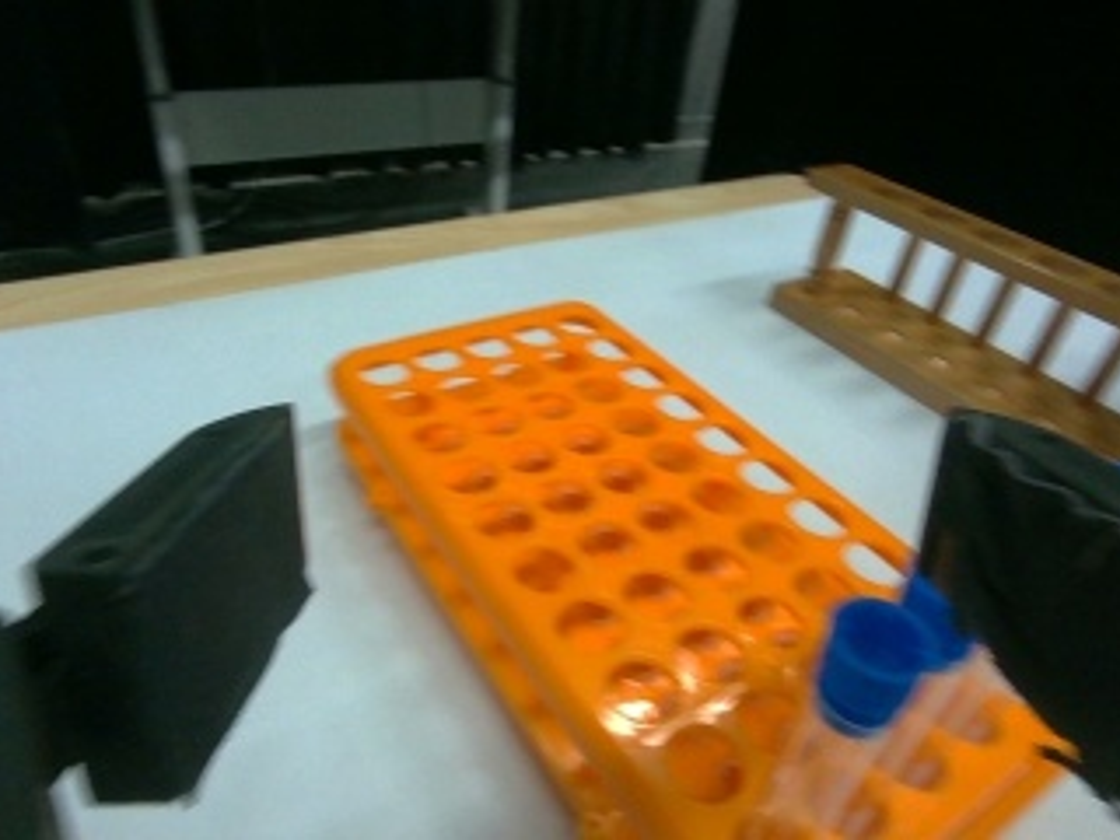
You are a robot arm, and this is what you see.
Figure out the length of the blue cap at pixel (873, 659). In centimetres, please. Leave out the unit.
2.3
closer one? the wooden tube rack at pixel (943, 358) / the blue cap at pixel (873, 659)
blue cap
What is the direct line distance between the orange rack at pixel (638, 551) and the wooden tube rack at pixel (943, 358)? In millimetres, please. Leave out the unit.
271
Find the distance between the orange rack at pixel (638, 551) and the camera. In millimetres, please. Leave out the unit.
224
